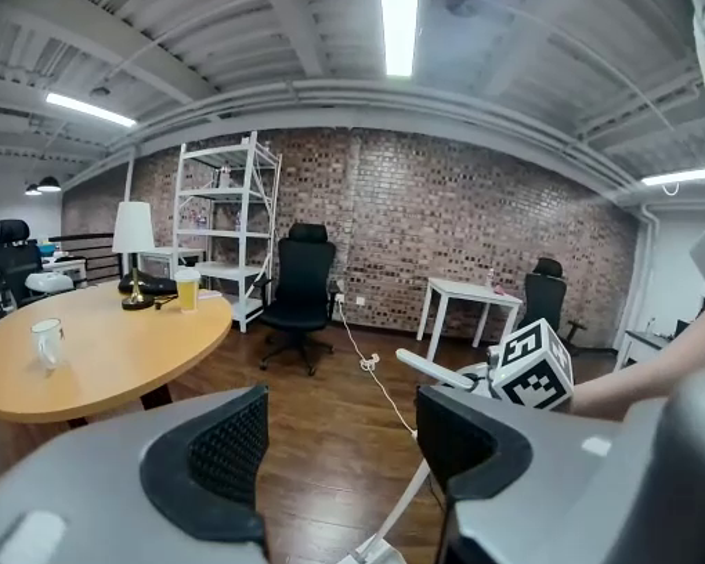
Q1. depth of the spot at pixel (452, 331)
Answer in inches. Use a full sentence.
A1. The camera sees the spot at pixel (452, 331) at a depth of 91.0 in.

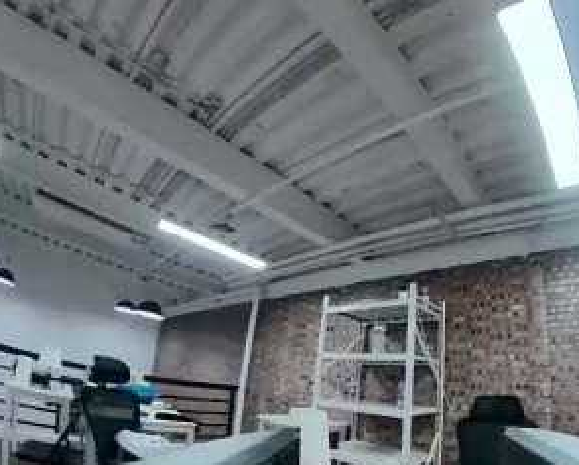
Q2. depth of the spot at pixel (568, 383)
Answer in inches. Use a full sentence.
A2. The camera sees the spot at pixel (568, 383) at a depth of 49.4 in.

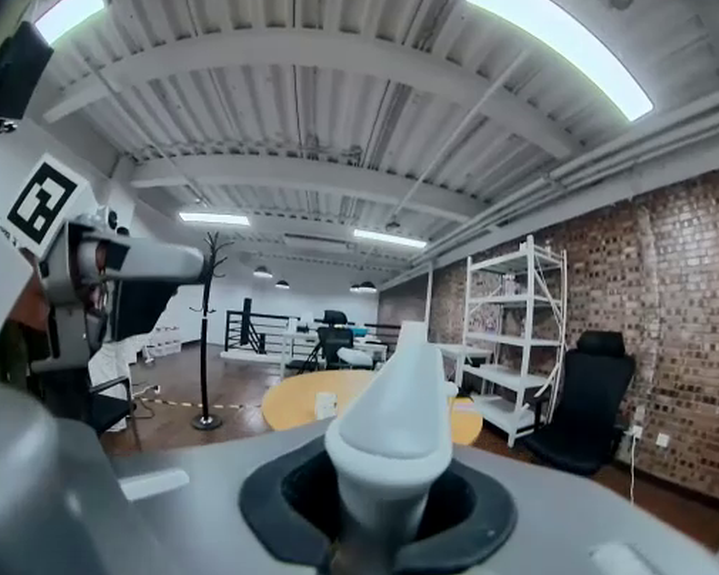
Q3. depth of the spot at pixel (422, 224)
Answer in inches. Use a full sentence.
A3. The camera sees the spot at pixel (422, 224) at a depth of 147.6 in.

